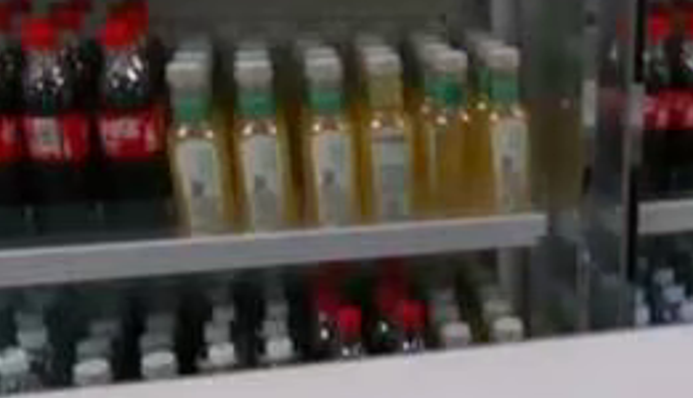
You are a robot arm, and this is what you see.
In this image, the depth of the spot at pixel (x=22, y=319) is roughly 1198 millimetres.
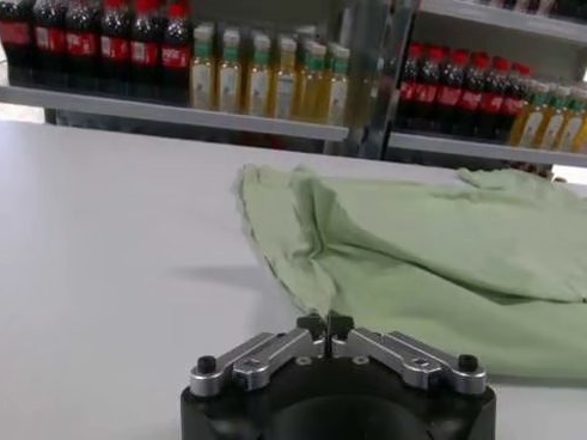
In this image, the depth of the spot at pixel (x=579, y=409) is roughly 216 millimetres.
